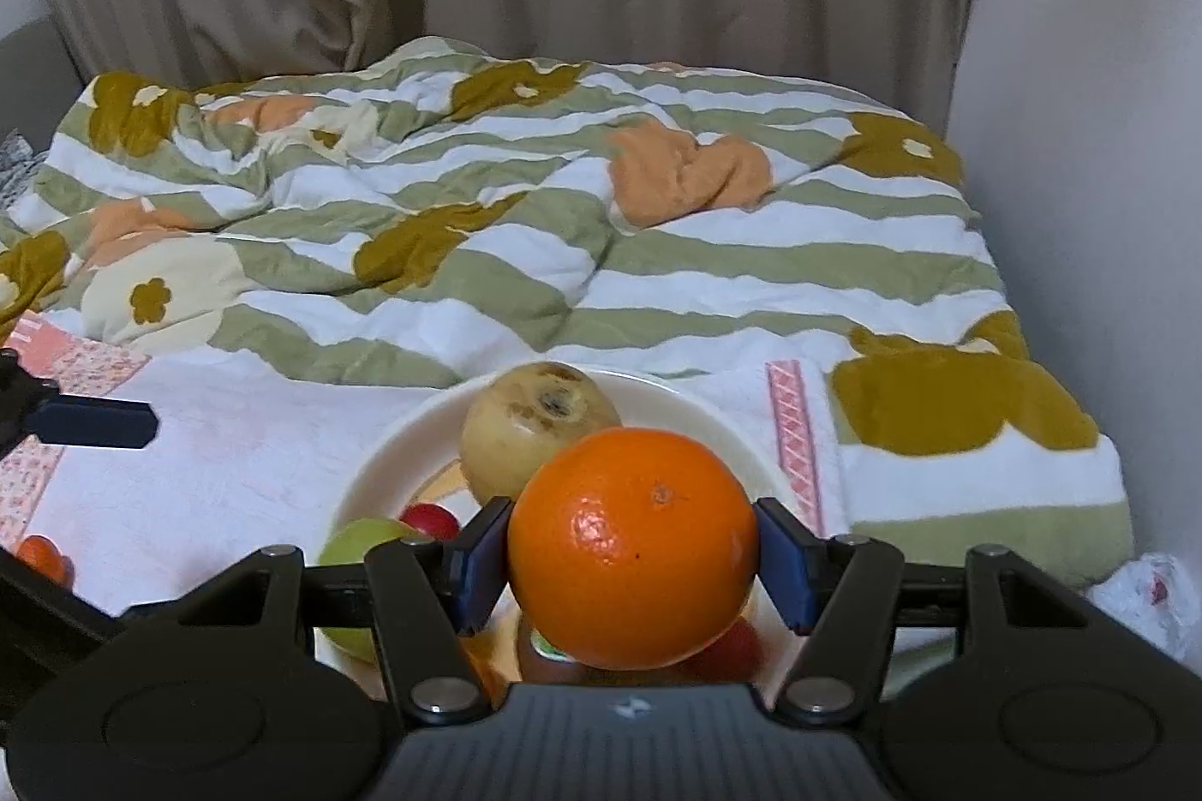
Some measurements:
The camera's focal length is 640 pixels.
the orange at (632, 536) width (real): 50 mm
the orange at (632, 536) z distance from camera: 115 mm
the bowl at (414, 463) camera distance: 284 mm
